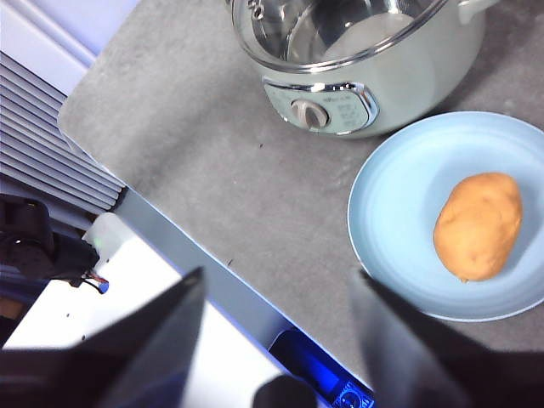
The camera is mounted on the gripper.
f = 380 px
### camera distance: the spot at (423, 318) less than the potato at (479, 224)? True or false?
True.

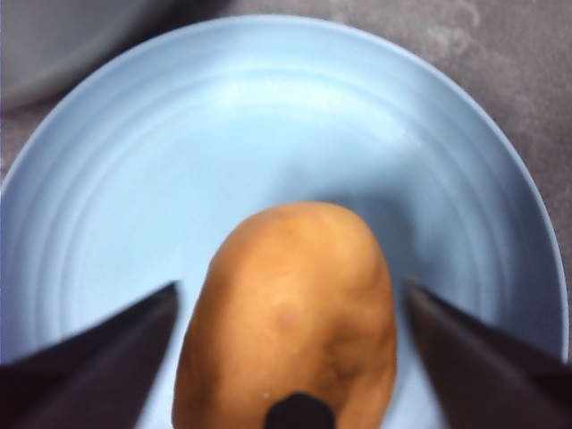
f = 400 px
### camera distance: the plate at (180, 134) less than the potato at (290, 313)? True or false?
False.

